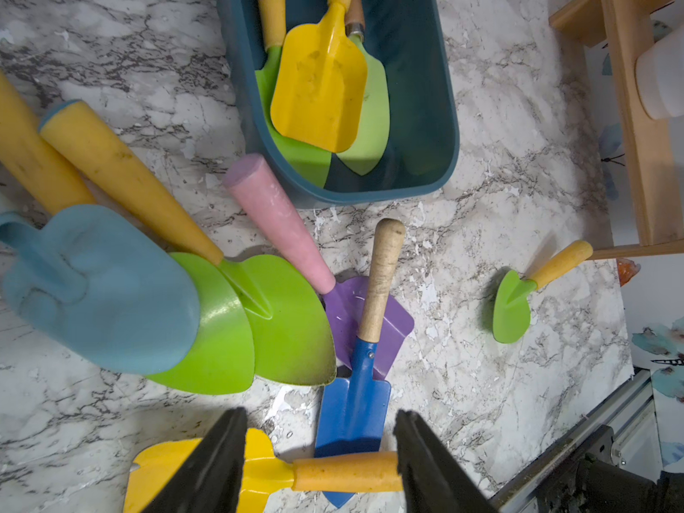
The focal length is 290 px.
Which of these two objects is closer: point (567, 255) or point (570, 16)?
point (567, 255)

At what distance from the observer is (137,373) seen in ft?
0.491

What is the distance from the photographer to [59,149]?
0.418 feet

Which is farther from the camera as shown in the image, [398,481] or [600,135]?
[600,135]

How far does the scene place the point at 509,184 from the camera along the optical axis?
0.393 metres

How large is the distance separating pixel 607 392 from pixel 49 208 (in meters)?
0.714

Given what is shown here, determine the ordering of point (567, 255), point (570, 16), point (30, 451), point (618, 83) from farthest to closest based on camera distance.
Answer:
point (570, 16) → point (618, 83) → point (567, 255) → point (30, 451)

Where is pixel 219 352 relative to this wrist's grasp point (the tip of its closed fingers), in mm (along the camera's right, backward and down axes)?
(-70, -80, 5)

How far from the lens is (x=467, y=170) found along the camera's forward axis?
1.146 ft

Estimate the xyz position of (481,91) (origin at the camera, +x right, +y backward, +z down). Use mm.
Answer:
(172, -378, -192)

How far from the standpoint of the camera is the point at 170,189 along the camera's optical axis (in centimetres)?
18.0

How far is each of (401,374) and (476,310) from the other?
0.123 m

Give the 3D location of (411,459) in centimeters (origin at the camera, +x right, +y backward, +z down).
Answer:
(1.9, -7.9, 5.2)

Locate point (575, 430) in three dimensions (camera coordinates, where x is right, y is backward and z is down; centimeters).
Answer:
(32.3, -42.4, 22.7)

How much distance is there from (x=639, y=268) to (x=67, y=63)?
835mm

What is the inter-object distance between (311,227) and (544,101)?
44.7cm

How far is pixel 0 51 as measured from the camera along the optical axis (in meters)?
0.142

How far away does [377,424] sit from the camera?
0.236 metres

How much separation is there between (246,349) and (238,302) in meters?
0.032

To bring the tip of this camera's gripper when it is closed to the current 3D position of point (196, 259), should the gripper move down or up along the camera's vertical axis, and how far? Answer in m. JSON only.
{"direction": "up", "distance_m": 0.050}

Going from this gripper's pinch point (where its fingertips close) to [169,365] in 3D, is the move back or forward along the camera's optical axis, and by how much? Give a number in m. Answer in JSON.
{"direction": "forward", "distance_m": 0.058}

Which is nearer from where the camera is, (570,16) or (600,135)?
(570,16)

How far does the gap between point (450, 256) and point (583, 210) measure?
1.104 feet

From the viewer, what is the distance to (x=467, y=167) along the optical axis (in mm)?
348

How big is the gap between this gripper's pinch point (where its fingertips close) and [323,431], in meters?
0.141

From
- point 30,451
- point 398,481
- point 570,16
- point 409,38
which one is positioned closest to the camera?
point 30,451

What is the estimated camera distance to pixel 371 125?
0.257 m
